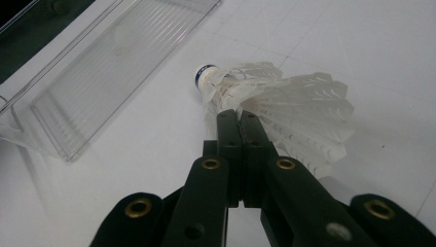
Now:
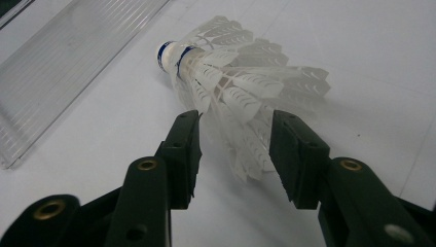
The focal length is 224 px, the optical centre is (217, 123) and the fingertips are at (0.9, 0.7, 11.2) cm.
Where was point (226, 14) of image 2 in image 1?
[259, 29]
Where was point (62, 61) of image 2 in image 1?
[111, 69]
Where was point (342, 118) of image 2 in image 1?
[368, 130]
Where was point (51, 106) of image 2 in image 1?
[103, 109]
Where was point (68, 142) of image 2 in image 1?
[116, 141]
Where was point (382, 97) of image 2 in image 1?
[408, 111]
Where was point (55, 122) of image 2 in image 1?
[105, 124]
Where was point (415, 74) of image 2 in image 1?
out of view
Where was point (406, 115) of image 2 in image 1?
[432, 129]
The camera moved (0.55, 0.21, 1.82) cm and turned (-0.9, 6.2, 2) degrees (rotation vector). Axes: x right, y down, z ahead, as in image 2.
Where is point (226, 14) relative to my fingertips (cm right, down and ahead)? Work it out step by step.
Match in image 1: (259, 29)
Lens distortion: small
Corrected for the turn = (259, 29) rotated by (0.9, -6.2, -2) degrees = (231, 25)
Shift in y = 25 - 14 = 11 px
Pixels from centre = 25 - 123 = -98 px
Depth = (focal length * move down - pixels from centre * move ahead) / shift = (224 * 0.21 - (-98) * 1.82) / 11 = (47.04 - (-178.36)) / 11 = 225.4 / 11 = 20.5 cm
Right of the camera = (x - centre x) * depth / focal length = (226 - 217) * 20.5 / 224 = 0.8 cm
Down from the camera = (y - centre y) * depth / focal length = (14 - 123) * 20.5 / 224 = -10.0 cm
From the fingertips = (right, down, depth) - fingertips = (0.8, -10.0, 20.5) - (0.9, 0.7, 11.2) = (-0.1, -10.7, 9.3) cm
Would the fingertips close on that exact spot? no
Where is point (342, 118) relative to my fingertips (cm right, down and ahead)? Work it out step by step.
Match in image 1: (368, 130)
Lens distortion: small
Corrected for the turn = (368, 130) rotated by (0.9, -6.2, -2) degrees = (335, 122)
Shift in x = 335 - 342 = -7 px, too small to triangulate
Depth: about 13.5 cm
Right of the camera = (x - centre x) * depth / focal length = (342 - 217) * 13.5 / 224 = 7.5 cm
Down from the camera = (y - centre y) * depth / focal length = (118 - 123) * 13.5 / 224 = -0.3 cm
From the fingertips = (right, down, depth) - fingertips = (7.5, -0.3, 13.5) - (0.9, 0.7, 11.2) = (6.6, -1.0, 2.3) cm
Would the fingertips close on that exact spot? no
